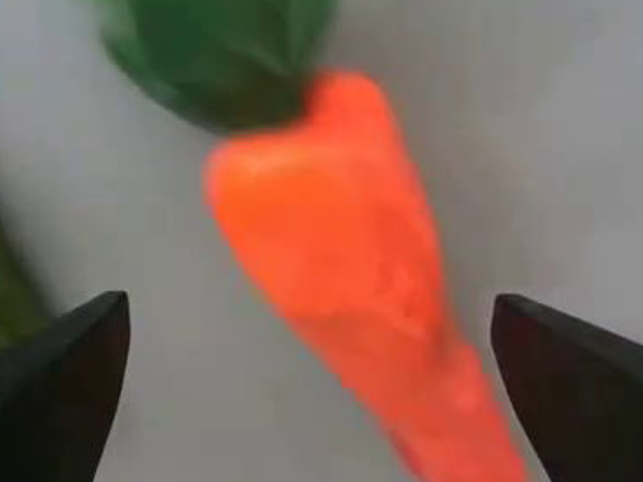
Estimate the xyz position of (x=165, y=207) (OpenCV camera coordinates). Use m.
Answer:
(-0.039, -0.008, 0.139)

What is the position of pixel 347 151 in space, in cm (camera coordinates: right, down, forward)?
(0.4, -1.6, 10.3)

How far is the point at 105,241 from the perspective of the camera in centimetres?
14.5

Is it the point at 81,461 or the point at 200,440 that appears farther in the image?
the point at 200,440

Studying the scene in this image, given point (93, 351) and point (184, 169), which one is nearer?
point (93, 351)

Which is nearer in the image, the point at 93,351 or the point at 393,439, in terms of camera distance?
the point at 93,351

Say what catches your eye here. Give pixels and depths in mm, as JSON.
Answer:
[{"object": "tapered orange toy carrot", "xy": [372, 276], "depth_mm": 115}]

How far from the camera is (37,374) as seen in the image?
70 millimetres

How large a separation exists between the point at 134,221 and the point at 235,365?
0.053m

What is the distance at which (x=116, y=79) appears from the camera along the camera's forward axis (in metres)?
0.123

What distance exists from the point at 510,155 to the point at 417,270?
34 mm

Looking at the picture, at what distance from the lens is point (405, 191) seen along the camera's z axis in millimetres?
113

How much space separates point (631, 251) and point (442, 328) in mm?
49

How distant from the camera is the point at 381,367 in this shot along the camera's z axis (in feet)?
0.434

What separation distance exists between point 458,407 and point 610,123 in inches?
2.92

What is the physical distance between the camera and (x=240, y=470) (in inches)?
7.43

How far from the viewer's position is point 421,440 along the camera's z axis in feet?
0.497

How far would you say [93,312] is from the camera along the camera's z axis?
0.302 ft
